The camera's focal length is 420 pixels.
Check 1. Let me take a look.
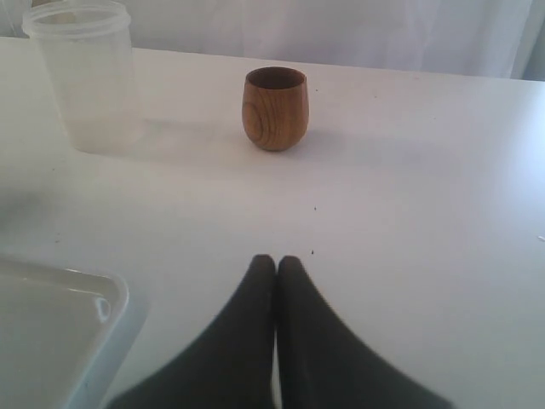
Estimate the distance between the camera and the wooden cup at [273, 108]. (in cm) 47.3
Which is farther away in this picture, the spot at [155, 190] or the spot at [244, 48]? spot at [244, 48]
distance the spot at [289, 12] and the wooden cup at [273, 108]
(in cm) 36.6
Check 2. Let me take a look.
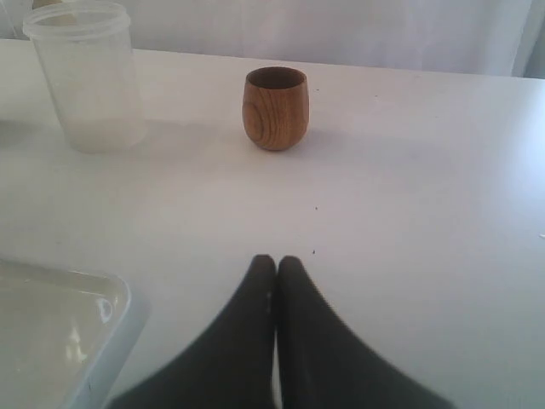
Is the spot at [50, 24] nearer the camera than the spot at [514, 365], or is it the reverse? spot at [514, 365]
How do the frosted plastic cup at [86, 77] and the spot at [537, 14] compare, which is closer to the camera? frosted plastic cup at [86, 77]
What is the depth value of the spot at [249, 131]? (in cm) 50.0
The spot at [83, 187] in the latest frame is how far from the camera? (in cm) 45.7
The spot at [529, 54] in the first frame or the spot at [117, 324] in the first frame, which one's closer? spot at [117, 324] in the first frame
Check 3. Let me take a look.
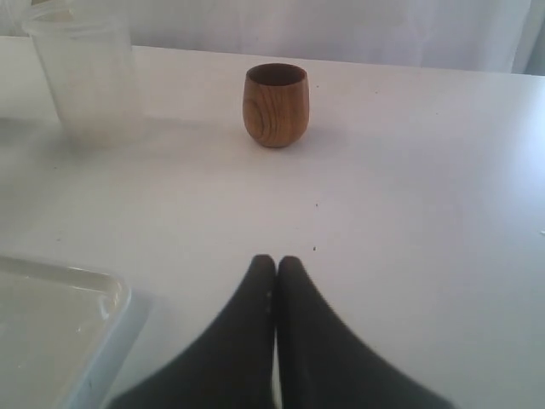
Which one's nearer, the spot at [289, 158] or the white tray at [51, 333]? white tray at [51, 333]
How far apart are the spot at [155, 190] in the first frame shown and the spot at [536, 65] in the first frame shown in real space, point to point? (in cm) 69.5
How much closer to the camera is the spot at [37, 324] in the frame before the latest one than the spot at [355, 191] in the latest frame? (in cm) 13.0
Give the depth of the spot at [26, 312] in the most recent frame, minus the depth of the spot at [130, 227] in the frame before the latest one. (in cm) -8.5
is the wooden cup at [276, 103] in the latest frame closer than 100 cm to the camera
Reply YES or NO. YES
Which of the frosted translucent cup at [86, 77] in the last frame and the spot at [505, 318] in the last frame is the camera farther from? frosted translucent cup at [86, 77] in the last frame
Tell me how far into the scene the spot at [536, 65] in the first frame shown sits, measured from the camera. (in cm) 74.5
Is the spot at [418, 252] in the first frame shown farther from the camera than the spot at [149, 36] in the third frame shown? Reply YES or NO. NO
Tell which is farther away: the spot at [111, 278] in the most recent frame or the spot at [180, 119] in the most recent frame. spot at [180, 119] in the most recent frame
